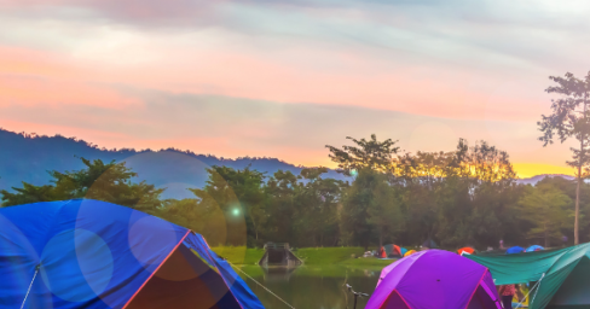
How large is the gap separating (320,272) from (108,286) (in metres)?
54.2

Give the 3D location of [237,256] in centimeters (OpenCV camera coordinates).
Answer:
(-585, 1061, 7559)

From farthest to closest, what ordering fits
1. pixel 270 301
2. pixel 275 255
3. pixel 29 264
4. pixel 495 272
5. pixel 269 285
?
1. pixel 275 255
2. pixel 269 285
3. pixel 270 301
4. pixel 495 272
5. pixel 29 264

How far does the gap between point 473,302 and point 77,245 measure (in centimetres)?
752

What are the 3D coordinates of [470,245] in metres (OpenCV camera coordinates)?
(18.38, 9.55, 74.53)

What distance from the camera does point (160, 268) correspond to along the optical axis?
23.9 feet

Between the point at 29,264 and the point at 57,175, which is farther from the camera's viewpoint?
the point at 57,175

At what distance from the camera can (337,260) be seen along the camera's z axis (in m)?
78.4

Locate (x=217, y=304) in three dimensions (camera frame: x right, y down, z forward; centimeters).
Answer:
(-79, 154, 748)

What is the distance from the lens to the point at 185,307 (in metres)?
7.38

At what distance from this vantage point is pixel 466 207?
7855 cm

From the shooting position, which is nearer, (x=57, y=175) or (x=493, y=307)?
(x=493, y=307)

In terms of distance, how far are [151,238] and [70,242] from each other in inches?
29.2

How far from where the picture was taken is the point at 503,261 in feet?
49.8

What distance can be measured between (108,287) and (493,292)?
7946 millimetres

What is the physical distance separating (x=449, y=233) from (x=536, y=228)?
30.0 feet

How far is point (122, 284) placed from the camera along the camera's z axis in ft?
22.1

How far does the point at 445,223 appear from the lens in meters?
77.7

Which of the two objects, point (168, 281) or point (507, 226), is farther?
point (507, 226)

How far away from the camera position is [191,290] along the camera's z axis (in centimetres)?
746

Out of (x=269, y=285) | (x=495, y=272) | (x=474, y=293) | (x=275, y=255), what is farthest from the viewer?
(x=275, y=255)

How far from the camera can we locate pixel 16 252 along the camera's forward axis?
271 inches

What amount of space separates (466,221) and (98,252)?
238 ft
